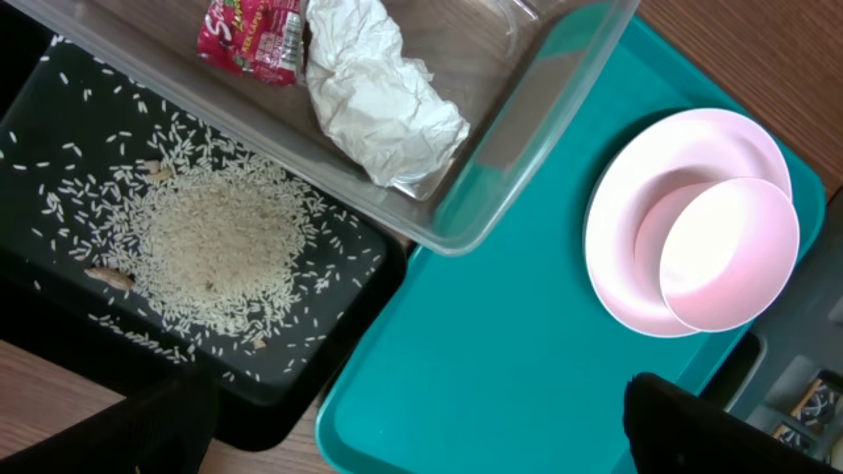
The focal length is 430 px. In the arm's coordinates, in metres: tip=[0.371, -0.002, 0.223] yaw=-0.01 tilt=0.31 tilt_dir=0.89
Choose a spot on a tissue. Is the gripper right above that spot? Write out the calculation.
Tissue: pixel (399, 129)
Going straight down, the gripper lands at: (362, 218)
Error right in the image ≈ 0.021 m
Error up in the image ≈ 0.062 m
Image right, in the arm's axes = (cos(yaw), sin(yaw)) = (cos(-0.01), sin(-0.01)) = (1.000, -0.010)
Image up, in the arm's axes = (-sin(yaw), cos(yaw)) = (0.010, 1.000)
Move = error right · image right + error up · image up = 0.021 · (1.000, -0.010) + 0.062 · (0.010, 1.000) = (0.022, 0.062) m
Target = tip + move = (0.371, -0.002) + (0.022, 0.062) = (0.393, 0.060) m
Distance to move = √(0.022² + 0.062²) = 0.066 m
Lined up (within 0.02 m)? 0.066 ≥ 0.02, so no
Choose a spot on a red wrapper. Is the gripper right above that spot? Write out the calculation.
Red wrapper: pixel (250, 34)
Going straight down, the gripper lands at: (362, 218)
Error right in the image ≈ -0.065 m
Error up in the image ≈ 0.118 m
Image right, in the arm's axes = (cos(yaw), sin(yaw)) = (cos(-0.01), sin(-0.01)) = (1.000, -0.010)
Image up, in the arm's axes = (-sin(yaw), cos(yaw)) = (0.010, 1.000)
Move = error right · image right + error up · image up = -0.065 · (1.000, -0.010) + 0.118 · (0.010, 1.000) = (-0.064, 0.119) m
Target = tip + move = (0.371, -0.002) + (-0.064, 0.119) = (0.307, 0.117) m
Distance to move = √((-0.064)² + 0.119²) = 0.135 m
Lined up (within 0.02 m)? 0.135 ≥ 0.02, so no
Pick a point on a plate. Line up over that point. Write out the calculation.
Plate: pixel (704, 145)
Going straight down, the gripper lands at: (362, 218)
Error right in the image ≈ 0.270 m
Error up in the image ≈ 0.055 m
Image right, in the arm's axes = (cos(yaw), sin(yaw)) = (cos(-0.01), sin(-0.01)) = (1.000, -0.010)
Image up, in the arm's axes = (-sin(yaw), cos(yaw)) = (0.010, 1.000)
Move = error right · image right + error up · image up = 0.270 · (1.000, -0.010) + 0.055 · (0.010, 1.000) = (0.271, 0.052) m
Target = tip + move = (0.371, -0.002) + (0.271, 0.052) = (0.642, 0.050) m
Distance to move = √(0.271² + 0.052²) = 0.276 m
Already lined up (within 0.02 m)? 0.276 ≥ 0.02, so no
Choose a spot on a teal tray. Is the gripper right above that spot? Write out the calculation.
Teal tray: pixel (495, 361)
Going straight down, the gripper lands at: (362, 218)
Error right in the image ≈ 0.109 m
Error up in the image ≈ -0.125 m
Image right, in the arm's axes = (cos(yaw), sin(yaw)) = (cos(-0.01), sin(-0.01)) = (1.000, -0.010)
Image up, in the arm's axes = (-sin(yaw), cos(yaw)) = (0.010, 1.000)
Move = error right · image right + error up · image up = 0.109 · (1.000, -0.010) + (-0.125) · (0.010, 1.000) = (0.108, -0.126) m
Target = tip + move = (0.371, -0.002) + (0.108, -0.126) = (0.479, -0.128) m
Distance to move = √(0.108² + (-0.126)²) = 0.166 m
Lined up (within 0.02 m)? 0.166 ≥ 0.02, so no
